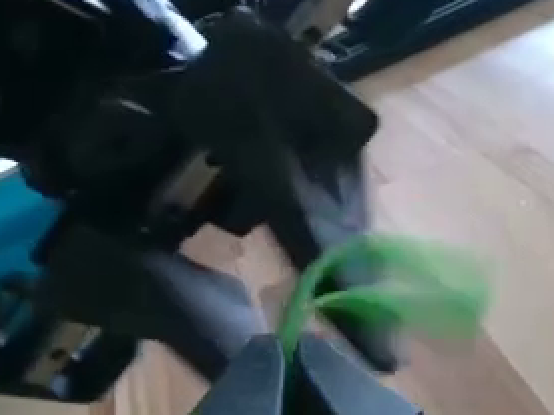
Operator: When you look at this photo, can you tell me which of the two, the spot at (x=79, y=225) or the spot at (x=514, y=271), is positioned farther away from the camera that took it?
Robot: The spot at (x=514, y=271).
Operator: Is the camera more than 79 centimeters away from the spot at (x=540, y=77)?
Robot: No.
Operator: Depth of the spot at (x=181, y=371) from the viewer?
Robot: 32.7 centimeters.
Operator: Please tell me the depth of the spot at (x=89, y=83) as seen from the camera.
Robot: 16.8 centimeters.
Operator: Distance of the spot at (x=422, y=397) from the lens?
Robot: 26.3 centimeters.
